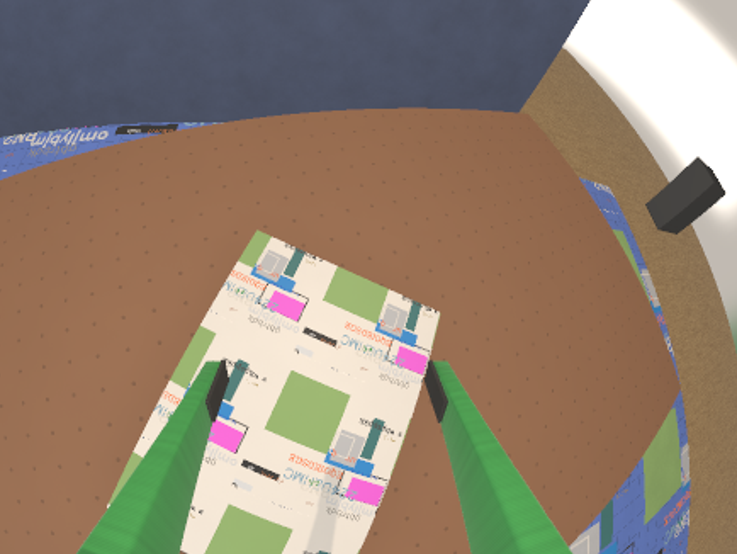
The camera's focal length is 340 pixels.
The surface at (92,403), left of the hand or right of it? From what I can see, left.
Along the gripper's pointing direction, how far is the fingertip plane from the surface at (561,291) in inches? 6 inches along the approach axis.
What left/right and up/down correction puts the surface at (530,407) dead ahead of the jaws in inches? Move 6 inches to the right and 4 inches down.
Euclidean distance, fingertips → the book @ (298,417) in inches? Approximately 3 inches.
